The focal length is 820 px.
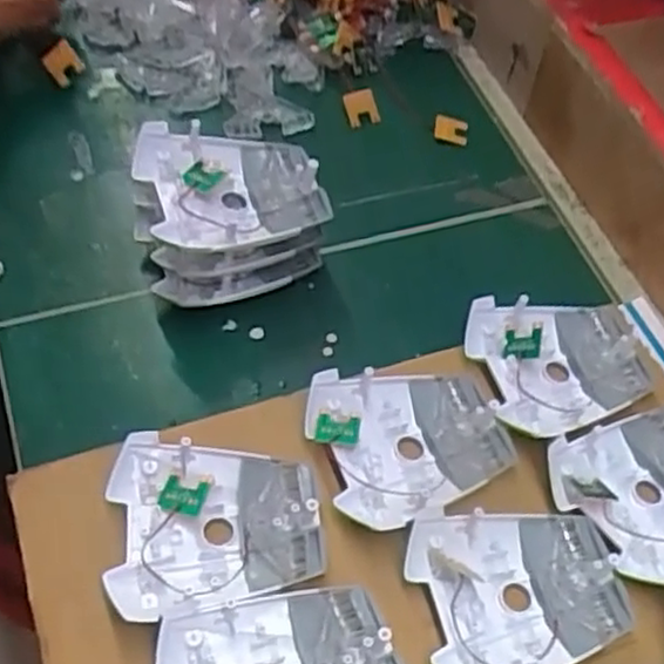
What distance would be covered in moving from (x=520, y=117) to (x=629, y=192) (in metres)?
0.143

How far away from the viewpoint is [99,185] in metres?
0.592

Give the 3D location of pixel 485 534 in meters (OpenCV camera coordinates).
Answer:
(0.083, 0.109, 0.432)

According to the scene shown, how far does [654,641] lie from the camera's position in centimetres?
41.8

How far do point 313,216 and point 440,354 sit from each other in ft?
0.383

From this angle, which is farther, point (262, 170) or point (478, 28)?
point (478, 28)

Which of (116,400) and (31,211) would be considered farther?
(31,211)

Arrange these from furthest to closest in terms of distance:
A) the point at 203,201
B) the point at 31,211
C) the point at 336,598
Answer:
the point at 31,211, the point at 203,201, the point at 336,598

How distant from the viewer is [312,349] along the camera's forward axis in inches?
20.65

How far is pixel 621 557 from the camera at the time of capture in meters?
0.432

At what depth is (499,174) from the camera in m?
0.627

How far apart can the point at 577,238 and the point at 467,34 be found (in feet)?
0.749

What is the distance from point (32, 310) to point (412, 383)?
0.796ft

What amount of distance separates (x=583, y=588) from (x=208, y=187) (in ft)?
1.051

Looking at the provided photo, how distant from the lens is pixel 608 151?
1.879 feet

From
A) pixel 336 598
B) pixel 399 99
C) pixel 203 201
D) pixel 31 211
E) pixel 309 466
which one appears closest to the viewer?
pixel 336 598

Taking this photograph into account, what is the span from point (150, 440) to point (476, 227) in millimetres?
288

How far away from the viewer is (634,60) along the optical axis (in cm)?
56.8

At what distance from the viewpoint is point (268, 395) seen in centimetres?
50.5

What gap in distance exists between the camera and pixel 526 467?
1.521 ft

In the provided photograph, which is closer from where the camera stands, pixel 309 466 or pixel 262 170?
pixel 309 466

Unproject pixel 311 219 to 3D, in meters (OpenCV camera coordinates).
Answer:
(-0.012, -0.068, 0.516)

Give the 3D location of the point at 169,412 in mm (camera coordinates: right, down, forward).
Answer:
(-96, 48, 493)
